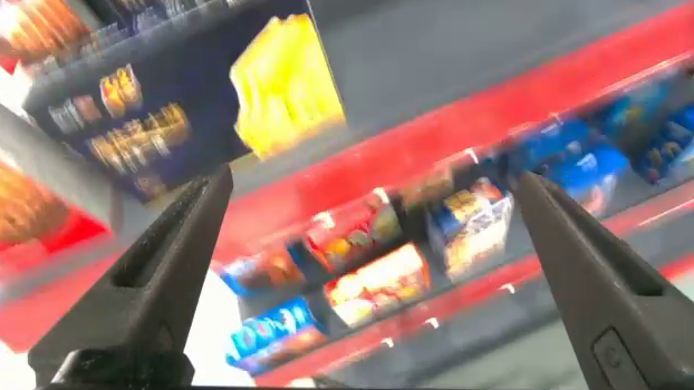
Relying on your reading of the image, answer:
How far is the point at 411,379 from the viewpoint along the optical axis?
2.930 feet

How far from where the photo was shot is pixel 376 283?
53.2cm

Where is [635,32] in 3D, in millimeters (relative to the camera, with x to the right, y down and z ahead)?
(203, -114, 260)

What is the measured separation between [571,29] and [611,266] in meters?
0.251

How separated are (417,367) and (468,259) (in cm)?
48.4

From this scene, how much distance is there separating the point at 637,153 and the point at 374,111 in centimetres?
58.5

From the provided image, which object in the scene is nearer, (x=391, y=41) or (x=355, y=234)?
(x=391, y=41)

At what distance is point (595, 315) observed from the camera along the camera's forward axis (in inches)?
3.22

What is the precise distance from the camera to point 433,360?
2.980 feet

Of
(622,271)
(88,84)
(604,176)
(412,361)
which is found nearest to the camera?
(622,271)

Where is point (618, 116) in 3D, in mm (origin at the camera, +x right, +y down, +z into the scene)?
(453, -131, 613)

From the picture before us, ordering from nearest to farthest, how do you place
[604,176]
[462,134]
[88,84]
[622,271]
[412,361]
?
[622,271], [88,84], [462,134], [604,176], [412,361]

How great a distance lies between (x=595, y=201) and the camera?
53.6 cm

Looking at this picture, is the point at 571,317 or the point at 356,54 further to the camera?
the point at 356,54

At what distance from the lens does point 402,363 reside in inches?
36.09

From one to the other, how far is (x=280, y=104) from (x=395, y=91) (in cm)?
8.6

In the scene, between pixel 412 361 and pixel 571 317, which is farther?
pixel 412 361

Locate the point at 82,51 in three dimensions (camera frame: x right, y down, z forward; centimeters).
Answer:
(-12.5, -6.8, 17.3)

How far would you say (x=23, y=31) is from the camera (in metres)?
0.332

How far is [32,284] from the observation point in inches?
9.65

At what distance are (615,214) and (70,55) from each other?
2.280 ft

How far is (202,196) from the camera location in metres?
0.104

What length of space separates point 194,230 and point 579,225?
9.8 centimetres
